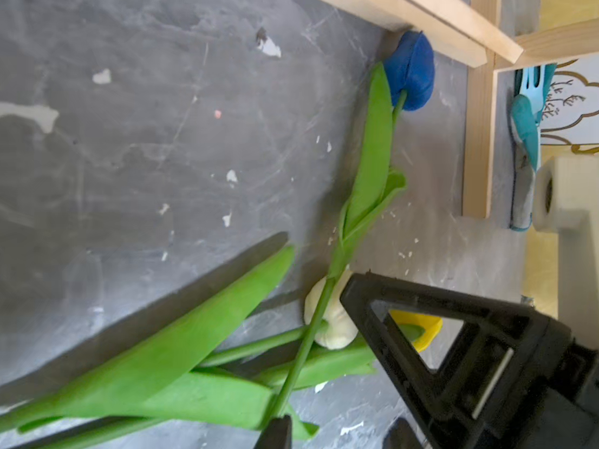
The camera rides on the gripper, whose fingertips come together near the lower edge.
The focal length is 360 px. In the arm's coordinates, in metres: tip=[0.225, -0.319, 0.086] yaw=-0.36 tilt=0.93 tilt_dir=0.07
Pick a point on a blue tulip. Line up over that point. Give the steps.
Blue tulip: at (410, 69)
Going straight down, the gripper lands at: (189, 356)
Offset right in the image ≈ 0.133 m
Offset up in the image ≈ 0.123 m
Image right, in the arm's axes = (cos(yaw), sin(yaw)) = (cos(-0.36), sin(-0.36)) = (0.936, -0.352)
Image up, in the arm's axes = (-sin(yaw), cos(yaw)) = (0.352, 0.936)
Move = offset right × image right + offset up × image up = 0.133 × (0.936, -0.352) + 0.123 × (0.352, 0.936) = (0.168, 0.068) m
Goal = tip + move = (0.225, -0.319) + (0.168, 0.068) = (0.393, -0.251) m
Distance to move = √(0.168² + 0.068²) = 0.181 m
Already lined up (within 0.02 m)? 0.181 ≥ 0.02, so no
